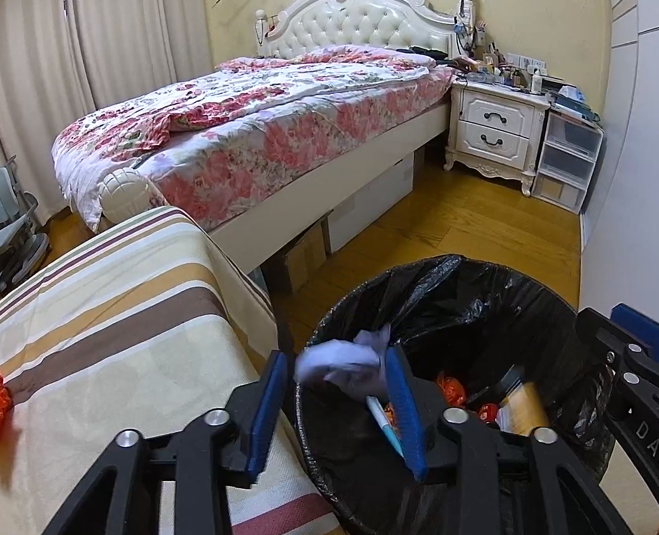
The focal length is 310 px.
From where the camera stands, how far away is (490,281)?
0.894ft

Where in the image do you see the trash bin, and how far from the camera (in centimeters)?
(457, 296), 28.1 centimeters

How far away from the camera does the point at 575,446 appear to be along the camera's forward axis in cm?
15.6

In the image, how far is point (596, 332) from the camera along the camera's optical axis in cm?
10.2

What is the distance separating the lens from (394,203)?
137.4cm

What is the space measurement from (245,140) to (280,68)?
1316 millimetres

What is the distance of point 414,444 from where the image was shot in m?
0.067

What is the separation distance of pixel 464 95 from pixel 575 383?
1.548 metres

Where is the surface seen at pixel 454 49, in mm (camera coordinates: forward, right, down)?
(1416, 744, -1338)

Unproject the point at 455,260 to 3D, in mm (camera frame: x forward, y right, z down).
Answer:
(276, 119, -8)

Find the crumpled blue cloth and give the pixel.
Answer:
[346, 361]

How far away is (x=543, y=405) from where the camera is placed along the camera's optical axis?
0.225 m

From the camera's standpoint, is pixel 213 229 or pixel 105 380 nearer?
pixel 105 380

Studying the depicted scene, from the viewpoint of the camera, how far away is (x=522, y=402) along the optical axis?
0.237 metres

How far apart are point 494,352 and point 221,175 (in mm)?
571

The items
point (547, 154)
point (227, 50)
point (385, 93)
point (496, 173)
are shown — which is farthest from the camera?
point (227, 50)

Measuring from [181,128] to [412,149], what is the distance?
102.7cm

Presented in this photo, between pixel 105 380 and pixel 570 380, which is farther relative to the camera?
pixel 570 380

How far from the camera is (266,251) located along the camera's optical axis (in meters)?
0.805
